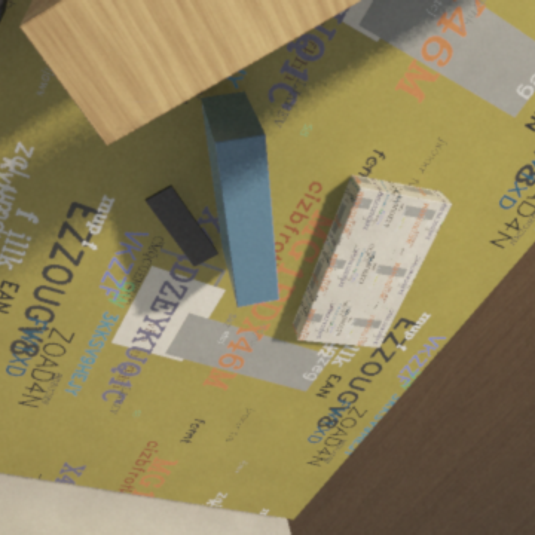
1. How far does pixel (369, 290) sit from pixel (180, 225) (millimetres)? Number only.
195
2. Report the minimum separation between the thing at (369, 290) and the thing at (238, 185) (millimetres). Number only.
62
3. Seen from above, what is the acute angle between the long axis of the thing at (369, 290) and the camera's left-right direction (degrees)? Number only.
73
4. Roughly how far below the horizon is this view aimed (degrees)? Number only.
53
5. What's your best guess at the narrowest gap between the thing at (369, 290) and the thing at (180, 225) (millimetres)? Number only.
99
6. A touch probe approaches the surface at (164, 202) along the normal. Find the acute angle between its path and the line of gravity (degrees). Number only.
1
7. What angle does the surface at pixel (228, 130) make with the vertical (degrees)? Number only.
0
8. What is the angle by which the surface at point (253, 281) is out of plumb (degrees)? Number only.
90
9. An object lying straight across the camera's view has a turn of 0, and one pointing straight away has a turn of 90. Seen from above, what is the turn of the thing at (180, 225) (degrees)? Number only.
64
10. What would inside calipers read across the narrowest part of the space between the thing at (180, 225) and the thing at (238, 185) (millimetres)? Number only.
5
